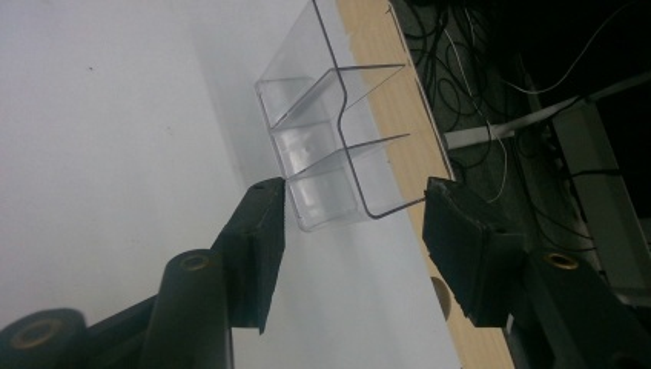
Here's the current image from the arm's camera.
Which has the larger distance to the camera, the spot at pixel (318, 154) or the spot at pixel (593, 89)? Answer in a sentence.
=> Checking the spot at pixel (318, 154) against the spot at pixel (593, 89), the farther from the camera turns out to be the spot at pixel (593, 89).
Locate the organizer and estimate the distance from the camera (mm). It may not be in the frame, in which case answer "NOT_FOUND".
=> (323, 125), 215 mm
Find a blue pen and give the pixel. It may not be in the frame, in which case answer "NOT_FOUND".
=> NOT_FOUND
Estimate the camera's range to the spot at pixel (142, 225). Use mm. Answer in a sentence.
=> The spot at pixel (142, 225) sits 205 mm from the camera.
